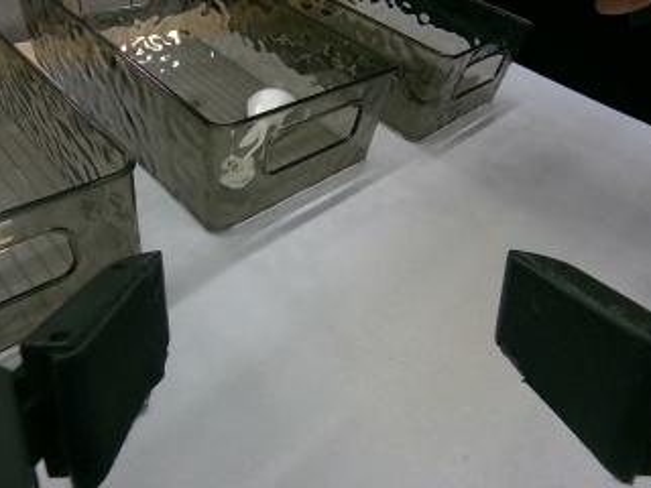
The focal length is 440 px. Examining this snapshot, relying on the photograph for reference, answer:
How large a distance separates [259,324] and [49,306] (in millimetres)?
99

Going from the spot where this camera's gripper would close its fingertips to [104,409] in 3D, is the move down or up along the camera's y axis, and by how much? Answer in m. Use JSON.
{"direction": "down", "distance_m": 0.018}

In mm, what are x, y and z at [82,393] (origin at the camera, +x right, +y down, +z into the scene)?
(-34, 21, 60)

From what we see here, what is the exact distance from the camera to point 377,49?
1.174 ft

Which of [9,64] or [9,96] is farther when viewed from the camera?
[9,96]

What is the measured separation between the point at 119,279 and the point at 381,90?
0.256 metres

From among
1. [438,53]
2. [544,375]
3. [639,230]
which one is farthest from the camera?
[639,230]

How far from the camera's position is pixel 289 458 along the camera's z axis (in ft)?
0.616

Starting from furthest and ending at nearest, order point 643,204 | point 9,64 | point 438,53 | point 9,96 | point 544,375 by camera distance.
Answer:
point 643,204 → point 438,53 → point 9,96 → point 9,64 → point 544,375

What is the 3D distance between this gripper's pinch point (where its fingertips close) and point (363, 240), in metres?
0.175

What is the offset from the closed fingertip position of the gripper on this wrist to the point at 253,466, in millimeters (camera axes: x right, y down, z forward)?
(-33, 85, 68)

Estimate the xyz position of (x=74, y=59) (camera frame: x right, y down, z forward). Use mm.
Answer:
(-175, -129, 296)

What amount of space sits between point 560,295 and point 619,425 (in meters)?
0.022

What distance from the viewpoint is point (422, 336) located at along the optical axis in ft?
0.806

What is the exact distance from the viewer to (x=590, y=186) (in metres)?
0.390

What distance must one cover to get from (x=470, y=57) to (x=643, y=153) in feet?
0.758

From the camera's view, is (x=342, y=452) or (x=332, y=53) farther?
(x=332, y=53)

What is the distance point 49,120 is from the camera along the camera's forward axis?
23.8cm

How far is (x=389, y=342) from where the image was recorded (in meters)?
0.239

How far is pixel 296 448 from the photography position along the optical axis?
19.1 cm

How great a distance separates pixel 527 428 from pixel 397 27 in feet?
1.430

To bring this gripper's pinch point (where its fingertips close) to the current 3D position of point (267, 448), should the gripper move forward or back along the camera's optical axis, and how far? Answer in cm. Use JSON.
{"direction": "forward", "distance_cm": 7.4}

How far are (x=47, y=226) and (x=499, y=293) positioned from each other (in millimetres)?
247

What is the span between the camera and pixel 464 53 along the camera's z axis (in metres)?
0.339

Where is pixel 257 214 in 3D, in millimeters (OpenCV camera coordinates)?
(-44, -19, 284)

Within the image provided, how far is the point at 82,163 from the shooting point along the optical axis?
0.751 ft

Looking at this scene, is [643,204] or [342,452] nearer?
[342,452]
